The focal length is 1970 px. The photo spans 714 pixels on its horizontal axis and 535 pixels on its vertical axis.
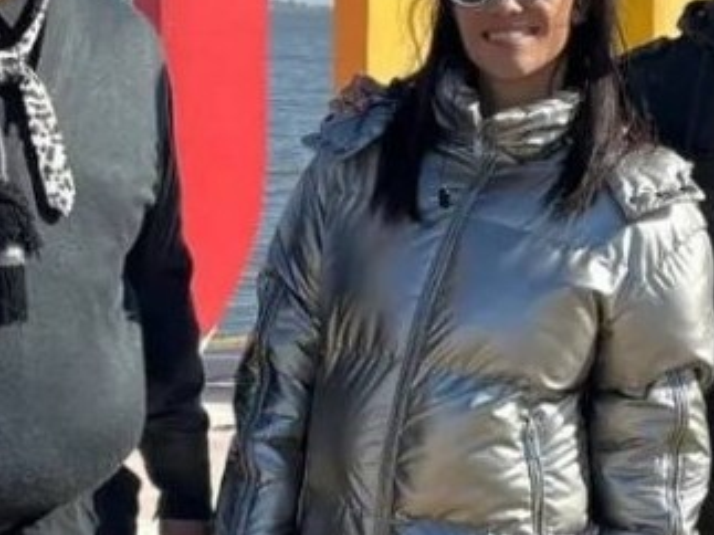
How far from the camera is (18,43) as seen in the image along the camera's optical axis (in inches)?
117

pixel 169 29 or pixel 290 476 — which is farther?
pixel 169 29

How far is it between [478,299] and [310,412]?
34 centimetres

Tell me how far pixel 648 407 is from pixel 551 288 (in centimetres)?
23

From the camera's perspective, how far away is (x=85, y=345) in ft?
9.64

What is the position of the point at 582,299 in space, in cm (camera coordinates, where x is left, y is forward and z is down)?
(-32, 284, 5)

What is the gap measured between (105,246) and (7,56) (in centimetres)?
33

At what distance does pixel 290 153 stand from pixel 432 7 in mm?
21151

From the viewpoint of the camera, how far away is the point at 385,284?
2.92 meters

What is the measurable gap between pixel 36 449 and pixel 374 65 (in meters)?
4.28

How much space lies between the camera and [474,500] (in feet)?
9.34

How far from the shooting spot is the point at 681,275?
2.89 meters

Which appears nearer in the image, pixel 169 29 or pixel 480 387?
pixel 480 387

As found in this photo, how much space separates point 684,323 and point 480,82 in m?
0.48

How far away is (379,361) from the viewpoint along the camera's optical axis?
2.91 meters

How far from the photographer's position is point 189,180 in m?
6.68

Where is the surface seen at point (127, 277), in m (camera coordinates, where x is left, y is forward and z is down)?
(0.37, 3.18, 0.02)

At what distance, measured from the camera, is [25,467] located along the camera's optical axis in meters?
2.83

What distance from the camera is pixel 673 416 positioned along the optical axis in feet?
9.49

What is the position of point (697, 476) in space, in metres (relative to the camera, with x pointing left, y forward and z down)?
(-0.49, 2.93, 0.30)

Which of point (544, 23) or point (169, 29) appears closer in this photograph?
point (544, 23)
